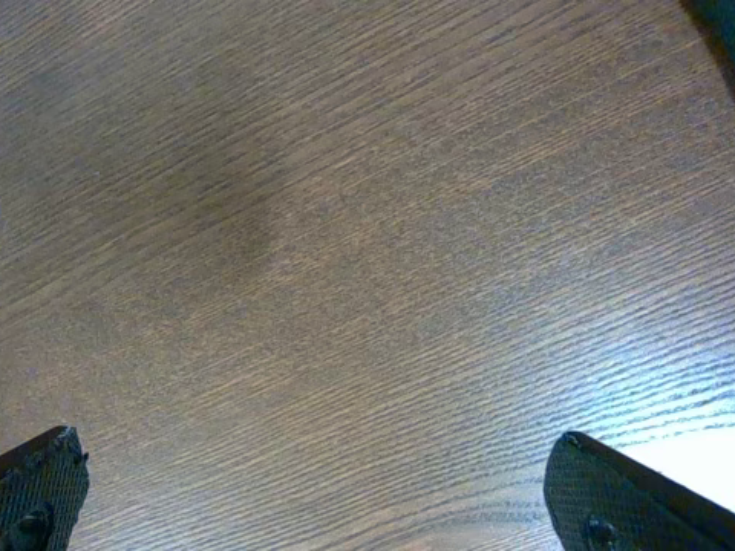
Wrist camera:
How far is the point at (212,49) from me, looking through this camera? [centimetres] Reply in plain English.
From the lens, the point at (212,49) is about 21.5 centimetres away.

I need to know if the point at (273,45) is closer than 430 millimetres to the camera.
yes

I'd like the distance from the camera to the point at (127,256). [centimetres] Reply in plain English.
In this image, the depth of the point at (127,256) is roughly 21.9 centimetres.

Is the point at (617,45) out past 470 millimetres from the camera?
no

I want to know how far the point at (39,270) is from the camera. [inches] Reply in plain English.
Seen from the camera, the point at (39,270) lies at a depth of 8.7 inches.

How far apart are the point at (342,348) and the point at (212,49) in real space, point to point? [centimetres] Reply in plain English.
distance from the point at (342,348) to the point at (212,49) is roughly 14.4 centimetres

